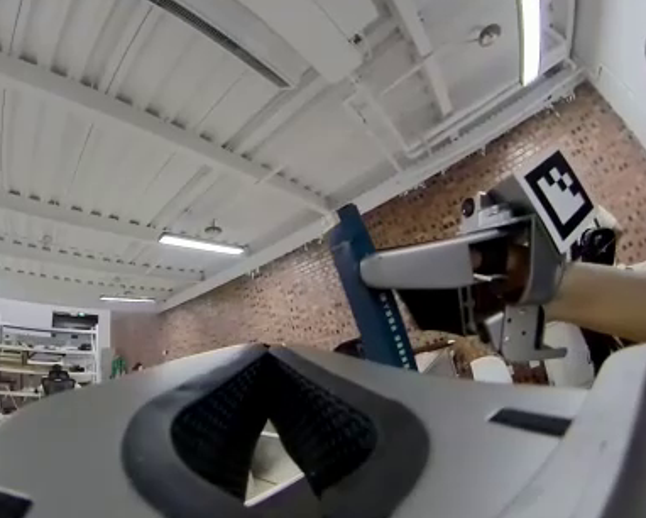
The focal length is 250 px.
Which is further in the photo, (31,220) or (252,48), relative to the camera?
(31,220)

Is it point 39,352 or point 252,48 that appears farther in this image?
point 39,352

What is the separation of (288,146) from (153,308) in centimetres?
351.6

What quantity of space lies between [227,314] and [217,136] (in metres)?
2.840

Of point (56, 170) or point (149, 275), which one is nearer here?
point (56, 170)

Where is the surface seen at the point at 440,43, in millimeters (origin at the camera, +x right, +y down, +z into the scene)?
(1018, -1572, 1571)

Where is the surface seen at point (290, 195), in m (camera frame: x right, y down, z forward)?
(-0.343, -0.690, 2.718)

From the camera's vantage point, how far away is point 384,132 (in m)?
2.382

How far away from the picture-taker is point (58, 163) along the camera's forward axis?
1.334m

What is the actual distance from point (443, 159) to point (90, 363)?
5.774 meters

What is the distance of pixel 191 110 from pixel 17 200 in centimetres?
218.7

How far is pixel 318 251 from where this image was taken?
11.160ft

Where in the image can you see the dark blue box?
(376, 298)

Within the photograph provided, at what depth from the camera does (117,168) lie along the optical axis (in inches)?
66.59

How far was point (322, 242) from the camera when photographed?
3.390 metres

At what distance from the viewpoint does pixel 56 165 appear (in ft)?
4.400

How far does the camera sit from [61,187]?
1581 millimetres

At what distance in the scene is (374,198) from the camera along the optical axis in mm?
3058
